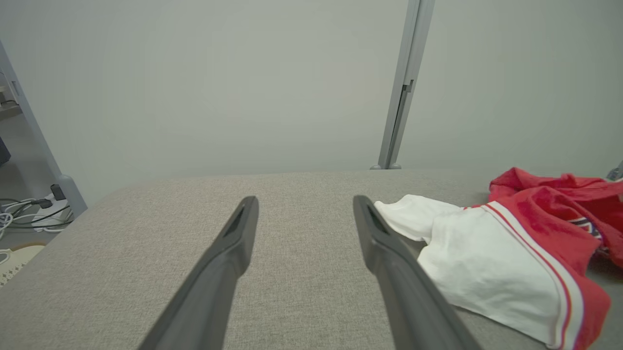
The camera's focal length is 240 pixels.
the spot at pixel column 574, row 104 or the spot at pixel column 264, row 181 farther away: the spot at pixel column 574, row 104
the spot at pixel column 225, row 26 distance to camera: 554 mm
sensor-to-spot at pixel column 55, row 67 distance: 540 mm
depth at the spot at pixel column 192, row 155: 702 mm
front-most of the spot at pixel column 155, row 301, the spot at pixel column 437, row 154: the spot at pixel column 155, row 301
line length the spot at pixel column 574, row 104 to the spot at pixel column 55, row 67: 1532 mm
